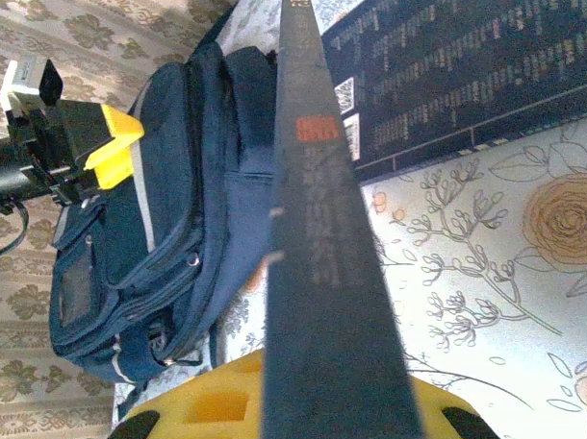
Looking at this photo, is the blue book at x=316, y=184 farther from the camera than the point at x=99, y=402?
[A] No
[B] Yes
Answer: A
